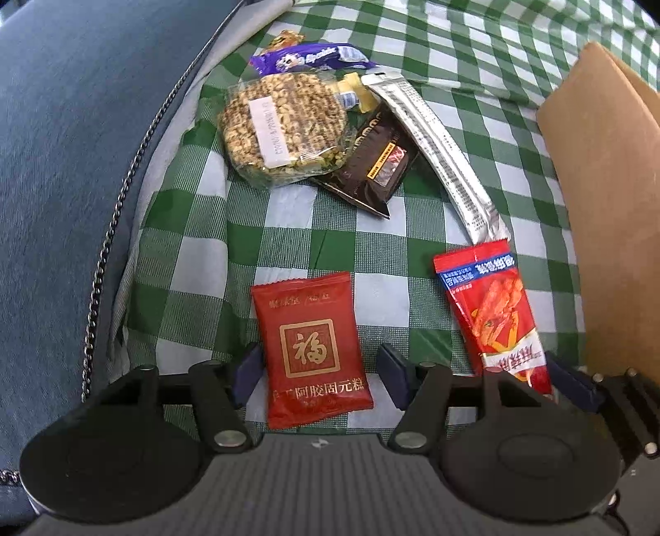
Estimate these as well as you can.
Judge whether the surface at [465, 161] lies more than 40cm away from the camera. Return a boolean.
false
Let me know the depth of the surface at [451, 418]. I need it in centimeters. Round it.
15cm
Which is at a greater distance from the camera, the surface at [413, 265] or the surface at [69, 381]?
the surface at [413, 265]
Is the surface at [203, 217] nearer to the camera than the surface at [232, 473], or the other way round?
the surface at [232, 473]
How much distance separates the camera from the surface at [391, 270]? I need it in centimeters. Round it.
18cm
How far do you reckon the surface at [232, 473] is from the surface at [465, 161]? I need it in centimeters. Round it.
23cm
